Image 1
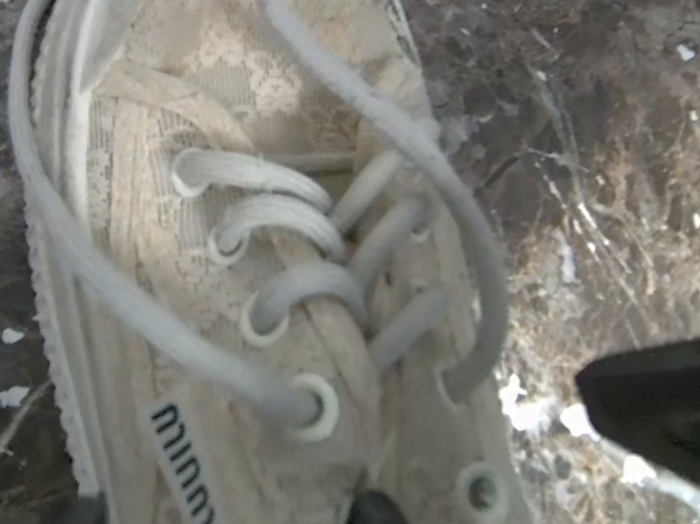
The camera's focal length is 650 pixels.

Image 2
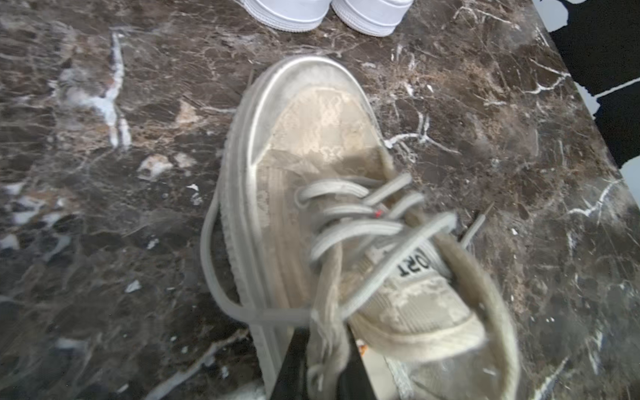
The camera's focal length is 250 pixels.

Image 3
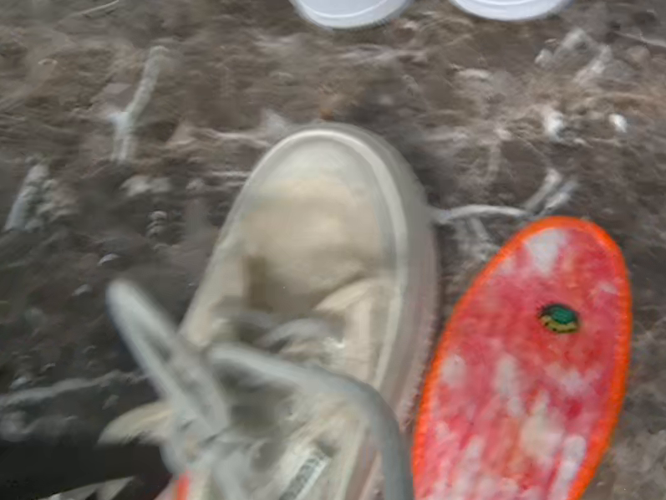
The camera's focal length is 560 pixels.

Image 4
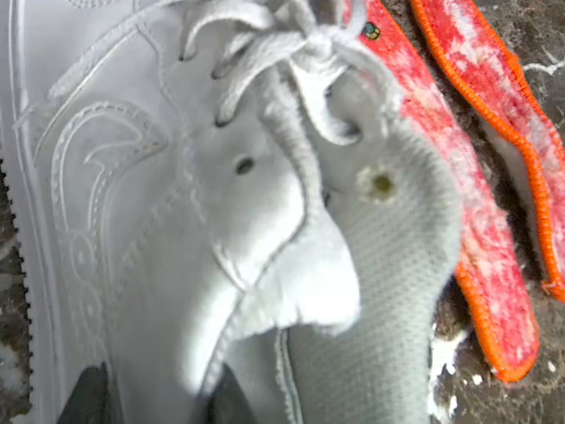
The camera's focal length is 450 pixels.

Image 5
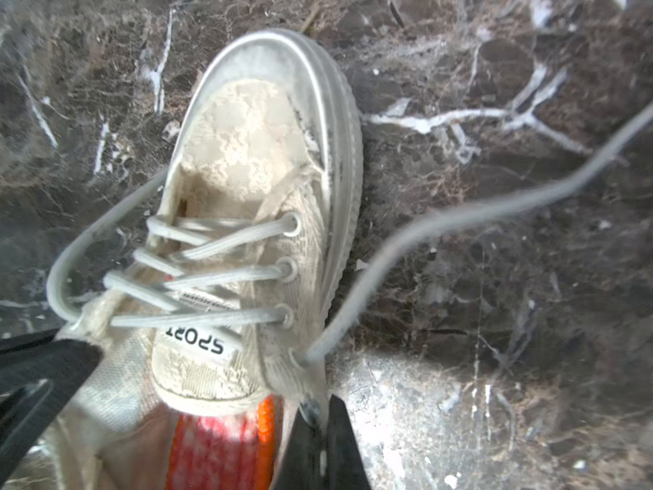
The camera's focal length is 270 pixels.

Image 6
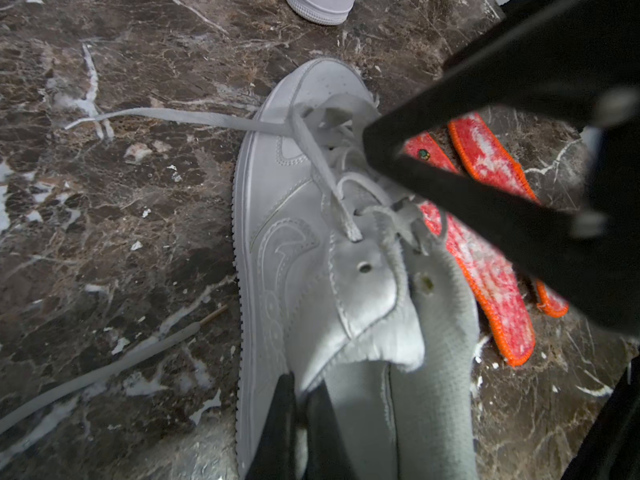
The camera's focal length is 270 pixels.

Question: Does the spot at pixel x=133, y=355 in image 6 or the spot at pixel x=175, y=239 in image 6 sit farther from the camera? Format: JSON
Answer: {"value": "spot at pixel x=175, y=239 in image 6"}

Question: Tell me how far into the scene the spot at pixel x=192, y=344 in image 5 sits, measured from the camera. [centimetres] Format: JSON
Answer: {"value_cm": 10.7}

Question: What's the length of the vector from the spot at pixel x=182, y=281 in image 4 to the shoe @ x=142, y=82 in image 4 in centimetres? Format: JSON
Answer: {"value_cm": 5.8}

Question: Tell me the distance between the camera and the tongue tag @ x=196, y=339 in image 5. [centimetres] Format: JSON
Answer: {"value_cm": 10.6}

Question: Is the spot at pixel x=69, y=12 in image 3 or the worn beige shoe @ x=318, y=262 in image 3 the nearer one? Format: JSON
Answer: {"value": "worn beige shoe @ x=318, y=262 in image 3"}

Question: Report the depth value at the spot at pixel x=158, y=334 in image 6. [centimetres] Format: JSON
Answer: {"value_cm": 14.3}

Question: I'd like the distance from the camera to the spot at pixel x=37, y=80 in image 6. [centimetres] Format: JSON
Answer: {"value_cm": 14.7}

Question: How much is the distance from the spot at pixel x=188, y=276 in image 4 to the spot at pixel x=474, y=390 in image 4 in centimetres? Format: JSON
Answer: {"value_cm": 24.3}

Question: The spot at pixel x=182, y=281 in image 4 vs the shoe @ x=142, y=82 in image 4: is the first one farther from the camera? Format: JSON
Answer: {"value": false}

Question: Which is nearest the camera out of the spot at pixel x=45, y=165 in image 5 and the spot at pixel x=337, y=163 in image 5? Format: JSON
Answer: {"value": "spot at pixel x=337, y=163 in image 5"}

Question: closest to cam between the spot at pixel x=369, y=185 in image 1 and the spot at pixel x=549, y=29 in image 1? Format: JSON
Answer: {"value": "spot at pixel x=369, y=185 in image 1"}

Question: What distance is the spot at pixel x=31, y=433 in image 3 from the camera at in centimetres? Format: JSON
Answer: {"value_cm": 30.1}

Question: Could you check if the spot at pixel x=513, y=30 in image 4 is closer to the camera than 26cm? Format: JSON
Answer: {"value": false}

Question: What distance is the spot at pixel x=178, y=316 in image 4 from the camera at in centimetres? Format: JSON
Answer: {"value_cm": 8.2}

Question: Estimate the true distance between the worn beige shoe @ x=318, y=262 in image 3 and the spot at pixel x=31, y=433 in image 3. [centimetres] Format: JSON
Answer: {"value_cm": 17.7}

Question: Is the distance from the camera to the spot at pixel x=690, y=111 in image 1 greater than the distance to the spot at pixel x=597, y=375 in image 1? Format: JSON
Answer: {"value": true}

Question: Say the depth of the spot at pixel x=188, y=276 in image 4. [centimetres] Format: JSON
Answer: {"value_cm": 8.2}

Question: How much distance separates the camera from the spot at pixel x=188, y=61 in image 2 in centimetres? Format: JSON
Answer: {"value_cm": 16.1}

